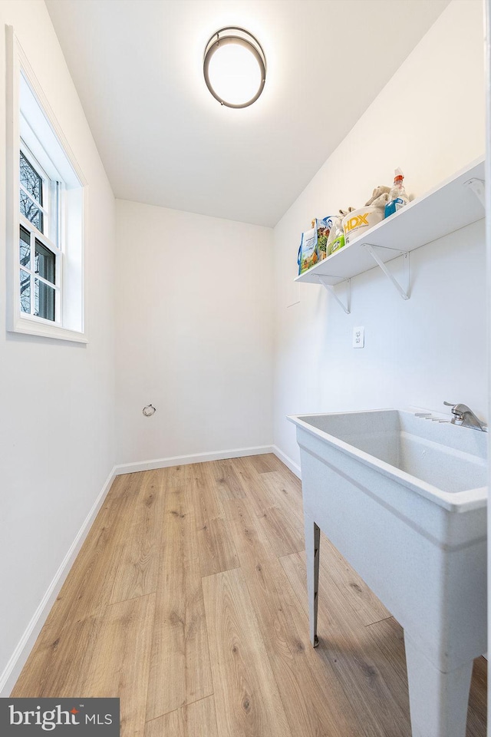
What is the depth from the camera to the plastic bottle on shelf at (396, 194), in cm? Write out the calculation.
Edge pixels: (400, 171), (385, 218)
Real size across the view ≈ 20.3 cm
Apparent size = √((400 - 385)² + (218 - 171)²) = 49 px
Focal length ≈ 260 px
Depth = focal length · real size / apparent size = 260 · 20.3 / 49 = 107.7 cm
